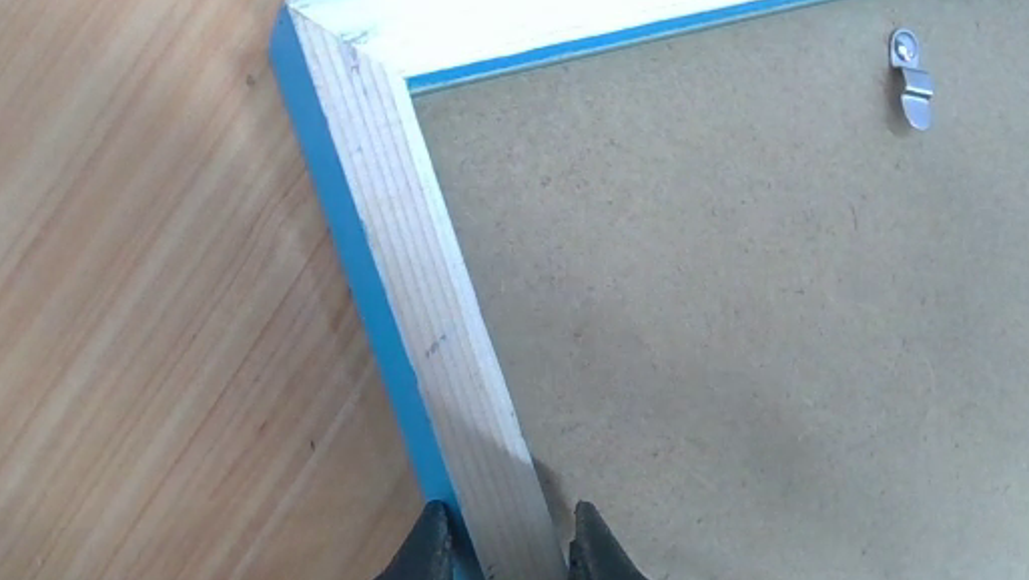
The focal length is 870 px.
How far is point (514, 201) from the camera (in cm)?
15.1
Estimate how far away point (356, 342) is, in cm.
15.0
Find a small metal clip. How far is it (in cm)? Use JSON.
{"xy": [901, 47], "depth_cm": 18.5}
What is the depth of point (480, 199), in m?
0.15
